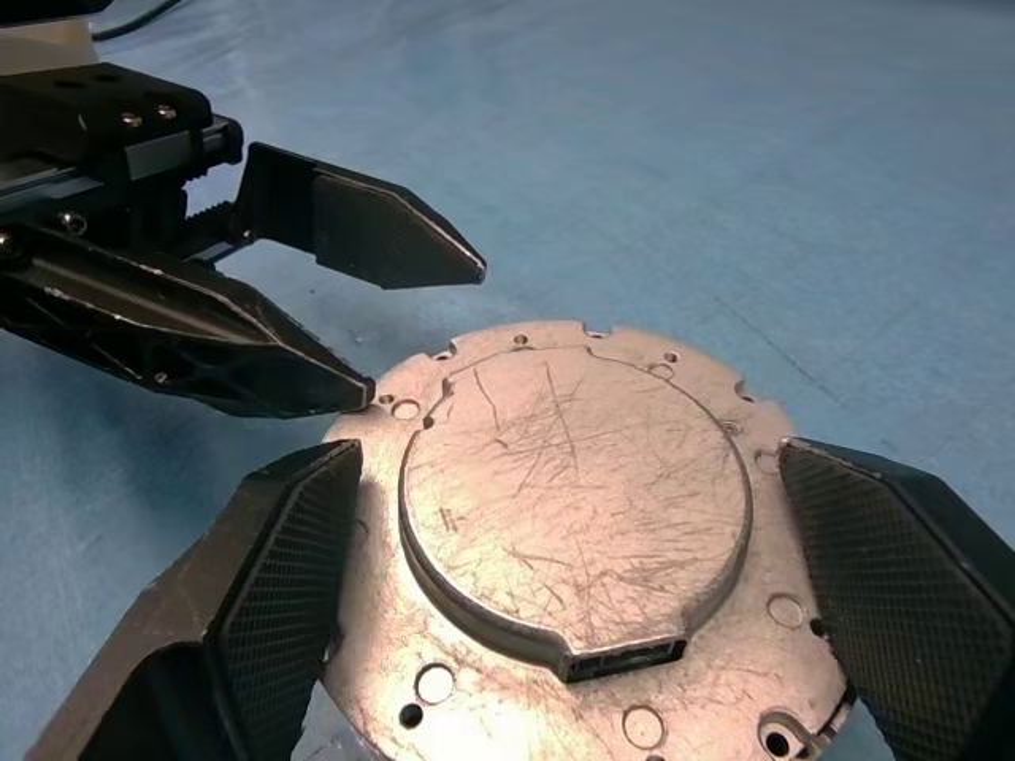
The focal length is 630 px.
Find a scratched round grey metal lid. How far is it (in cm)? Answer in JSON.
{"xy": [576, 577], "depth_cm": 8.4}
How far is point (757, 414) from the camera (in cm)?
11.0
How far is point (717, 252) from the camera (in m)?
0.236
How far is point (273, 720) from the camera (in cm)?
7.0
